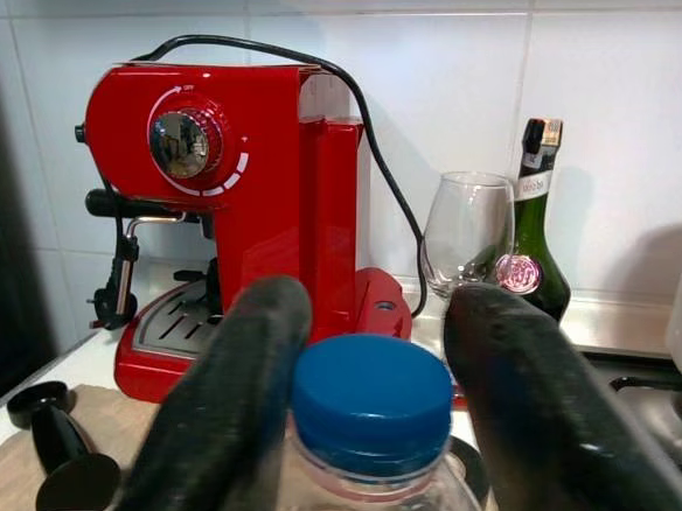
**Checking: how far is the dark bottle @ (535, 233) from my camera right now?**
Roughly 428 millimeters from the viewpoint.

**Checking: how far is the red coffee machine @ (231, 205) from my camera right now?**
Roughly 337 millimeters from the viewpoint.

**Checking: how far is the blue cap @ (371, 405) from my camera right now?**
Roughly 76 millimeters from the viewpoint.

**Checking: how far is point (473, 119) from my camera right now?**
Roughly 488 millimeters from the viewpoint.

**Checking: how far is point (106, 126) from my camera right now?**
Roughly 340 millimeters from the viewpoint.

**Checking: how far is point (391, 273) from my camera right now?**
Roughly 559 millimeters from the viewpoint.

